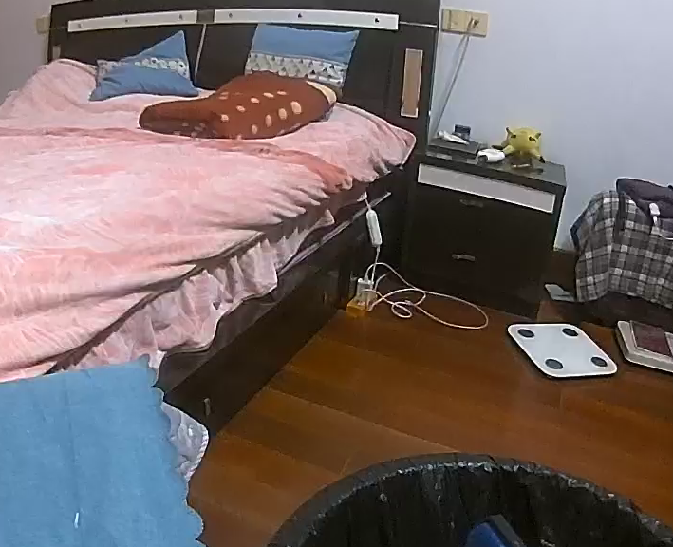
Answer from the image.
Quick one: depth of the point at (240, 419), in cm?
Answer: 124.8 cm.
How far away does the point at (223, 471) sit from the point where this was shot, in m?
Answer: 1.092 m.
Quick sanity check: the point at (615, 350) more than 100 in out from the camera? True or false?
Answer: False.
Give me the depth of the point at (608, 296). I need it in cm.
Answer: 185.2 cm.
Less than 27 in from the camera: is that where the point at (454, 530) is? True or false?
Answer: True.
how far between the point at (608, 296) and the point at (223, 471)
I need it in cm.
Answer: 142.9 cm.
